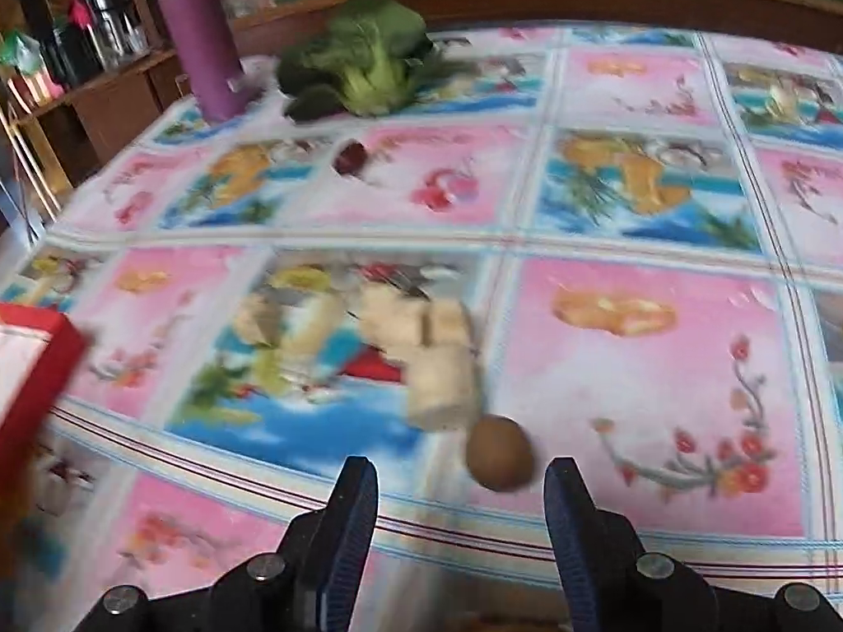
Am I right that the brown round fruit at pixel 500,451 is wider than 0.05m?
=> no
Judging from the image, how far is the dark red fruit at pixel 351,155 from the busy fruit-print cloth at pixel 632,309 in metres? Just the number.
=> 0.214
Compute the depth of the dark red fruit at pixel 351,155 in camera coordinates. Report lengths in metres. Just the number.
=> 0.320
